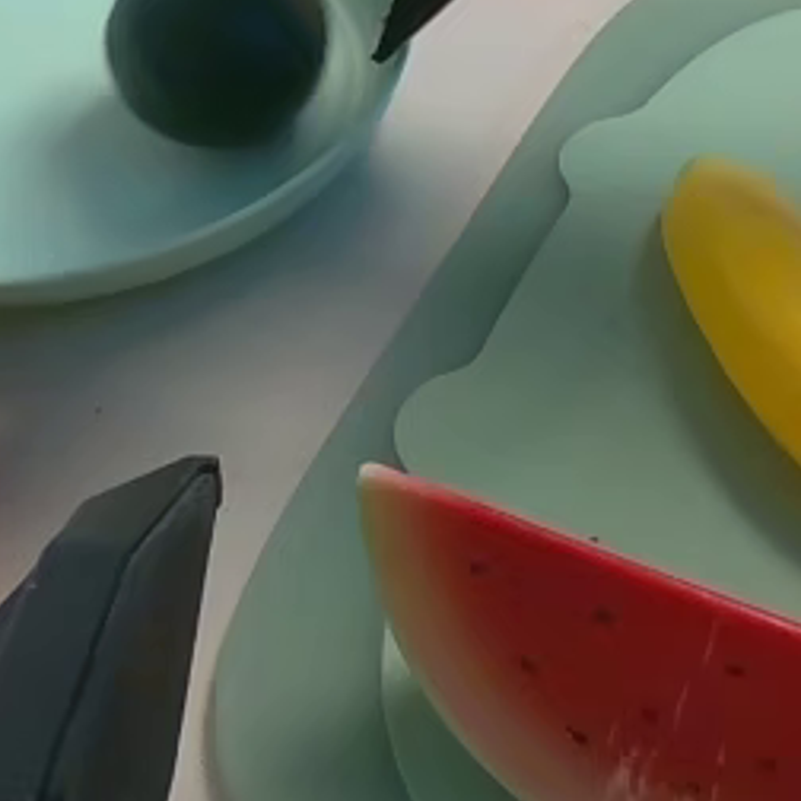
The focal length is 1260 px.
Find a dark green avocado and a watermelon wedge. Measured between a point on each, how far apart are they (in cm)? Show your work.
Dark green avocado: at (220, 23), depth ≈ 30.8 cm
Watermelon wedge: at (742, 754), depth ≈ 18.2 cm
Offset in the image plane ≈ 18.1 cm
Depth offset = 30.8 − 18.2 = 12.6 cm
Straight-line distance = √(offset in the image plane² + depth offset²) = √(18.1² + 12.6²) = 22.1 cm
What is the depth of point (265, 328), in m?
0.300
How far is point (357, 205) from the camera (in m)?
0.324
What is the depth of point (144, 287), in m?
0.311
